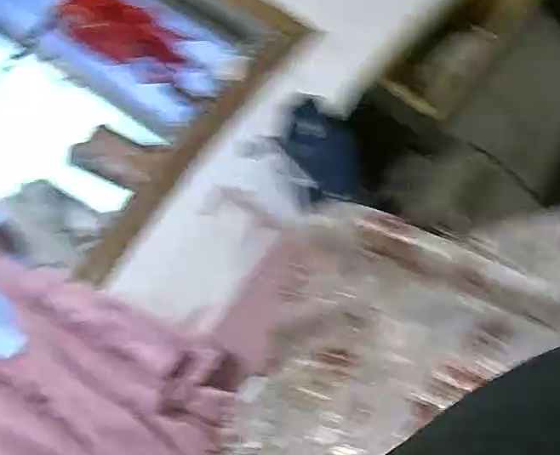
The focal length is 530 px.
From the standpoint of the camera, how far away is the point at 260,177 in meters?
1.284

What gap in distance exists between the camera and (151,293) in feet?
3.846

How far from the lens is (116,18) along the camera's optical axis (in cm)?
144.0

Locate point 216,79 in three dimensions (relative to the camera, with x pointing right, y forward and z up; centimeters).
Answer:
(-17.8, 141.1, 41.6)

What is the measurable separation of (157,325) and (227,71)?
0.726 meters

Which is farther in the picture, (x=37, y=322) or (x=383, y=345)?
(x=37, y=322)

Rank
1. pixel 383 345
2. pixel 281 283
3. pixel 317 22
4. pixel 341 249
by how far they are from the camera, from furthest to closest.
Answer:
pixel 317 22, pixel 281 283, pixel 341 249, pixel 383 345

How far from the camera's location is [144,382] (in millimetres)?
1029

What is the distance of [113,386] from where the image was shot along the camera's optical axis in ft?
3.369

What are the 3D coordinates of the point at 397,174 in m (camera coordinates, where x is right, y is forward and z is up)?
(0.221, 0.999, 0.107)

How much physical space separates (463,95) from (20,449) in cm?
117.8

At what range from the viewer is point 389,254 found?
71.4cm

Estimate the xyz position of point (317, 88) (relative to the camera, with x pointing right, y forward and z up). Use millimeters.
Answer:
(92, 1376, 377)

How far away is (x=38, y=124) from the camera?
131.8 centimetres

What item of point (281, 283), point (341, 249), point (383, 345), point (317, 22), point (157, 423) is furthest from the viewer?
point (317, 22)

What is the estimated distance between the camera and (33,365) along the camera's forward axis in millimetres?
1066

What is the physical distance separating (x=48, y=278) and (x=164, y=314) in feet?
0.942

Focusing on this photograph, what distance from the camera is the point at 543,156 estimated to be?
51.94 inches

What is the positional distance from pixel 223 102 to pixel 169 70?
0.214m

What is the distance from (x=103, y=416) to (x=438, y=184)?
805 millimetres

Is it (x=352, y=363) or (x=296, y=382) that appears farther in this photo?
(x=296, y=382)

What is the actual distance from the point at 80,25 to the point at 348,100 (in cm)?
91.9
